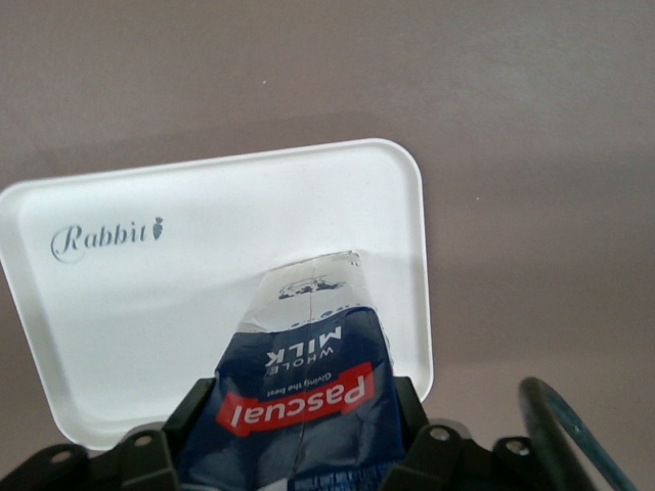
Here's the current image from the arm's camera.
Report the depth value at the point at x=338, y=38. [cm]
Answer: 26.6 cm
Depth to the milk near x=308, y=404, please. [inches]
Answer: 5.0 in
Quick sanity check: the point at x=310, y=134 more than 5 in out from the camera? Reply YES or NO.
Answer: YES
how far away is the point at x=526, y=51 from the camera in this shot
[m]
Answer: 0.271 m
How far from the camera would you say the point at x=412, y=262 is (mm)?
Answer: 300 mm
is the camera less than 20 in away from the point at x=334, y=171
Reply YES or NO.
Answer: YES
